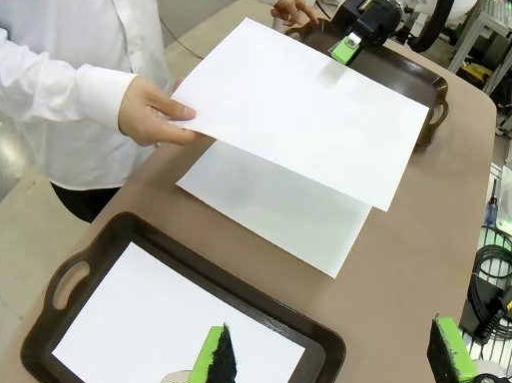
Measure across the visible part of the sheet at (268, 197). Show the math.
True size: about 29.4 cm
Endpoints: (198, 160), (352, 242)
Size in pixels = sqrt((352 - 198)^2 + (242 - 160)^2) = 174 px
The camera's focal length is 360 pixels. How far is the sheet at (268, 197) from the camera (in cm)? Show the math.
Depth = focal length * true size / size in pixels = 360 * 29.4 / 174 = 60.8 cm
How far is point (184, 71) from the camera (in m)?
1.94
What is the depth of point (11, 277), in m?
1.19
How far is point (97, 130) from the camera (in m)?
0.53
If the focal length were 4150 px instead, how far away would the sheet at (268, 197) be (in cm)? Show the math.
Depth = focal length * true size / size in pixels = 4150 * 29.4 / 174 = 701.2 cm
